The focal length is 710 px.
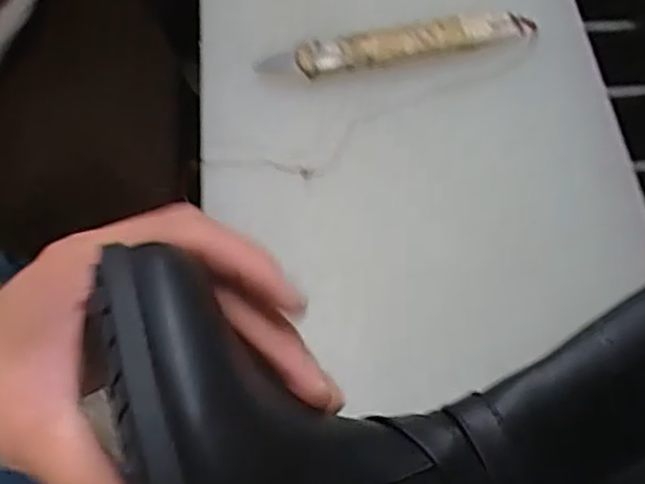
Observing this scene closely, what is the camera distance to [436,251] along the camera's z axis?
0.410 meters

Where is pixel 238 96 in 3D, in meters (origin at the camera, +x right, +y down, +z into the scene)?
(-0.050, -0.087, 0.422)

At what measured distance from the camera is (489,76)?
42.5 cm

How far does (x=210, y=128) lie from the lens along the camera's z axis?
0.410m

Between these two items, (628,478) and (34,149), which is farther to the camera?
(34,149)

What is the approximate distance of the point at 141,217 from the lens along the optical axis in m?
0.257

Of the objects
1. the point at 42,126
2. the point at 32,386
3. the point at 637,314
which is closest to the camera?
the point at 32,386

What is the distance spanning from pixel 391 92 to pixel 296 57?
62mm

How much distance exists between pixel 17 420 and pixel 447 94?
288 mm

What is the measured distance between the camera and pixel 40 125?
1.953 feet

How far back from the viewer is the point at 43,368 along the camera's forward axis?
252 millimetres

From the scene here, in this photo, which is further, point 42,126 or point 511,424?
point 42,126

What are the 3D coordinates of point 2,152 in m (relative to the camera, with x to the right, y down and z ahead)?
(-0.275, -0.077, 0.599)

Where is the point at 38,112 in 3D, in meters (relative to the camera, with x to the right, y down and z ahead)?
(-0.241, -0.109, 0.591)

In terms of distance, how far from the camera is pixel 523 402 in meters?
0.266

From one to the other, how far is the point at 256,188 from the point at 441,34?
152 millimetres

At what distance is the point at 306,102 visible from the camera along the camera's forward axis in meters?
0.415

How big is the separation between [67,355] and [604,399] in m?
0.200

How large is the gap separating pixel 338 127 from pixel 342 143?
0.010 m

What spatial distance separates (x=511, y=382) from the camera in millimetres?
273

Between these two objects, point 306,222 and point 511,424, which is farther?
point 306,222

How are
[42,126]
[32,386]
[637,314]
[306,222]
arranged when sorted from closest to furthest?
1. [32,386]
2. [637,314]
3. [306,222]
4. [42,126]

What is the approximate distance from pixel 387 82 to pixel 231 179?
111mm
